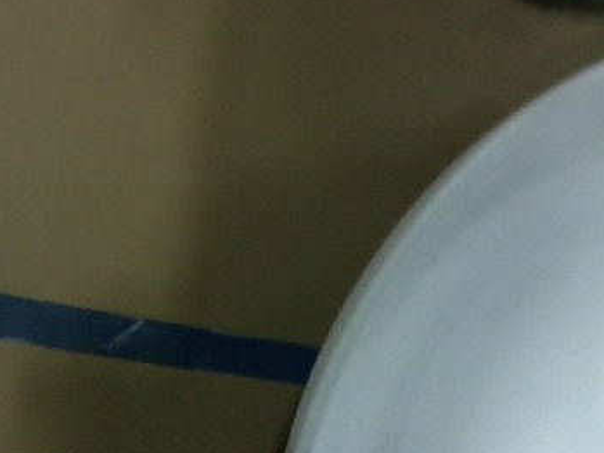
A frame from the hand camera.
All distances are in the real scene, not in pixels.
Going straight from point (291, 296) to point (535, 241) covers 5.9 cm.
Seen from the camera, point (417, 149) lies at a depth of 19.6 cm.
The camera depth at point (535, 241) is 19.6 cm.
